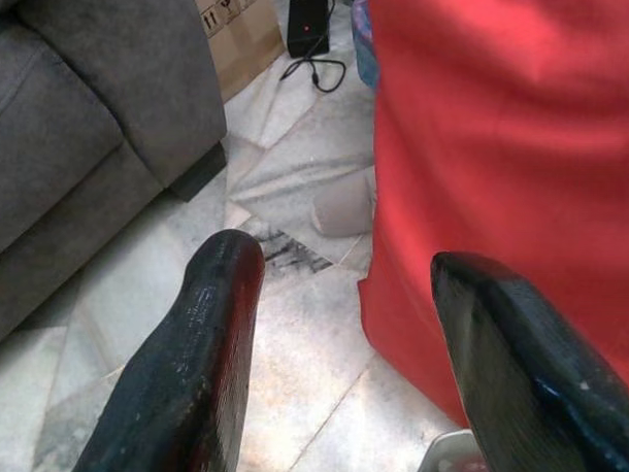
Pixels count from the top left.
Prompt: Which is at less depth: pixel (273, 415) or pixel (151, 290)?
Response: Pixel (273, 415)

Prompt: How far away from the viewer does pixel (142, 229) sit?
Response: 32.8in

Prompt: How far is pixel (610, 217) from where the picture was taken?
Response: 9.3in

